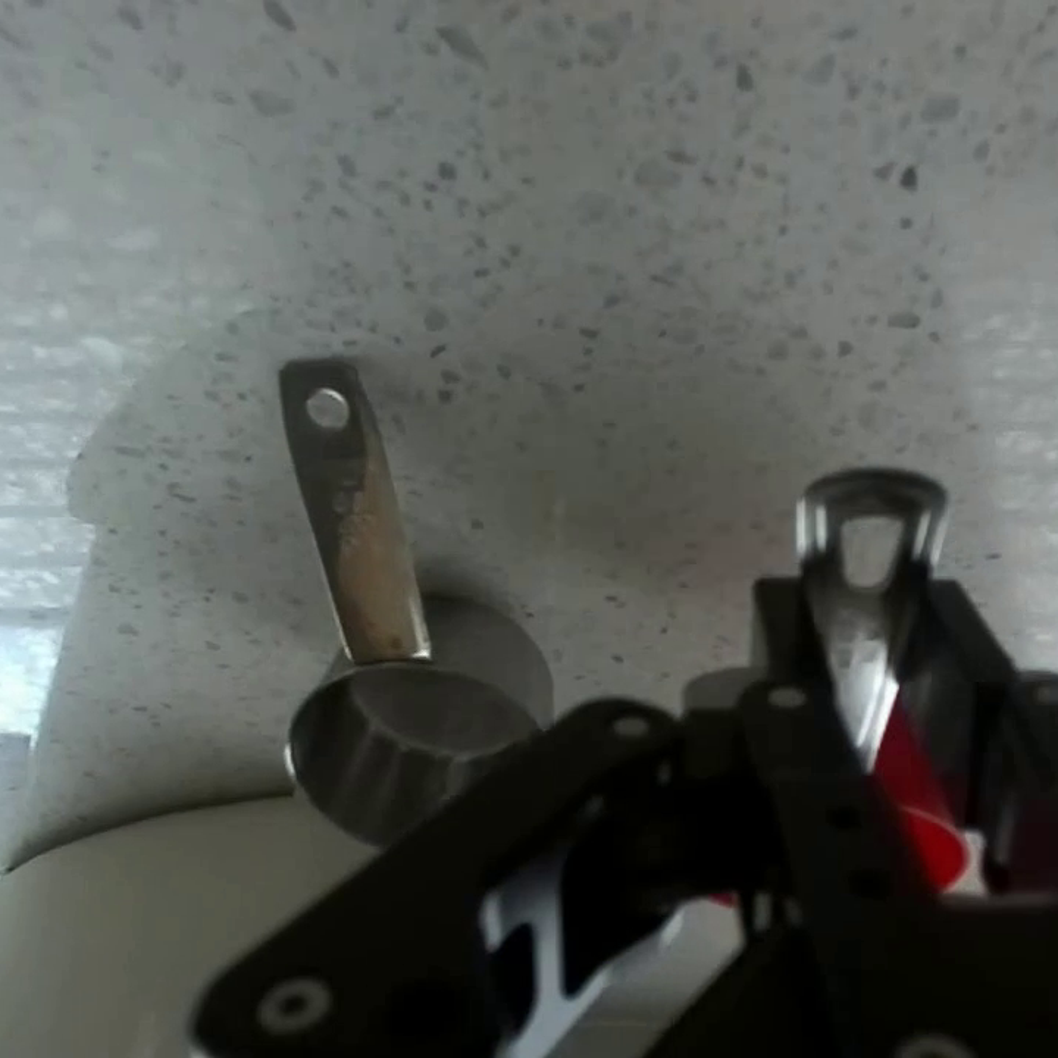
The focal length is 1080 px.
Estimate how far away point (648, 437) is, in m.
0.212
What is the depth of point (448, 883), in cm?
9.4
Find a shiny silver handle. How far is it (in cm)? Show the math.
Position in the image: (332, 438)
Edge pixels: (311, 524), (396, 500)
Span in pixels = sqrt((396 - 311)^2 + (524 - 500)^2) = 88 px
Real span: about 1.7 cm
Depth = focal length * real span / span in pixels = 1080 * 1.7 / 88 = 20.9 cm
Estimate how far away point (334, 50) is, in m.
0.149
